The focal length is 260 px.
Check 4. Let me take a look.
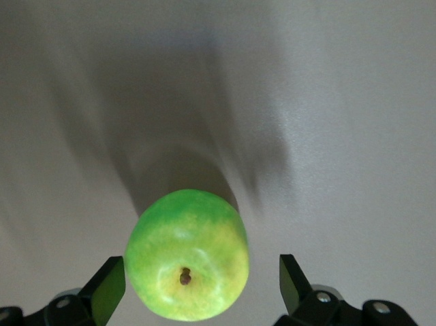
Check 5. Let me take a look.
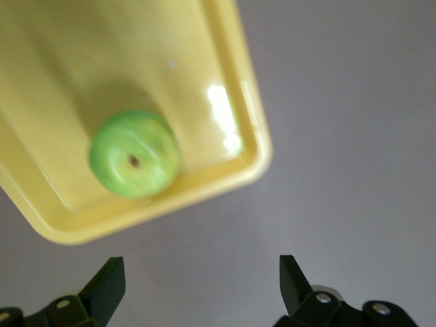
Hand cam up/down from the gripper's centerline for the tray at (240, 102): up
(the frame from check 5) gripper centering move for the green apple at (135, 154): left: 5.8cm / up: 6.1cm
